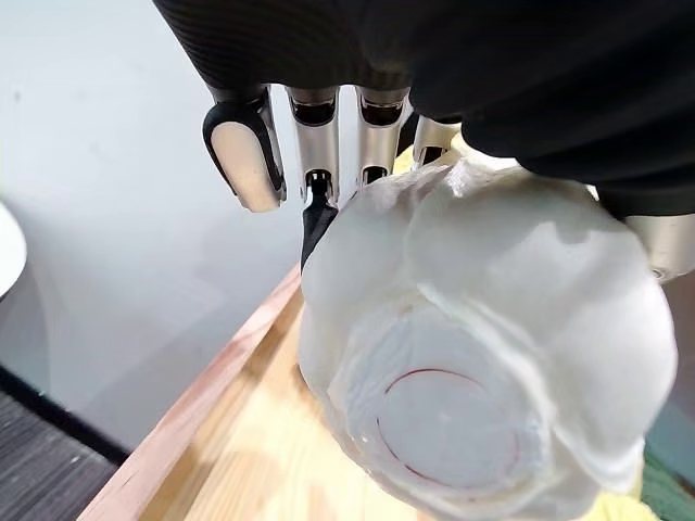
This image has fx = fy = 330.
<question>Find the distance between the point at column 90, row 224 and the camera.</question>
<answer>Approx. 0.667 metres.</answer>
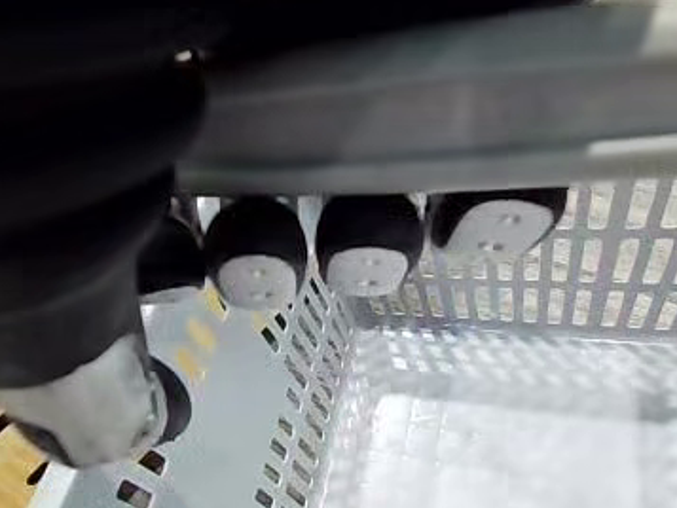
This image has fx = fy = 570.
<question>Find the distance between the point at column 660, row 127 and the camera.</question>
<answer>Approx. 0.072 metres.</answer>
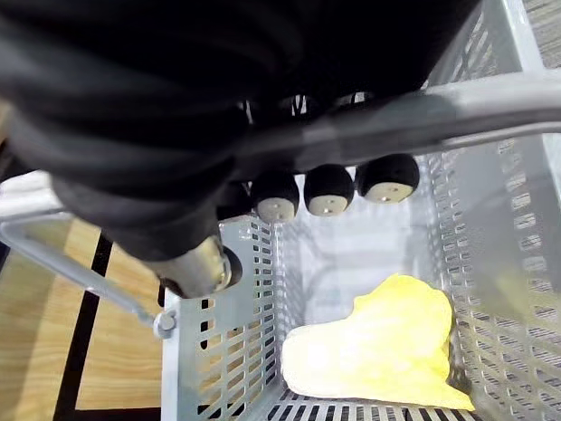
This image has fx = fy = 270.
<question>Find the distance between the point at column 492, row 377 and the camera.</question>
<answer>Approx. 0.217 metres.</answer>
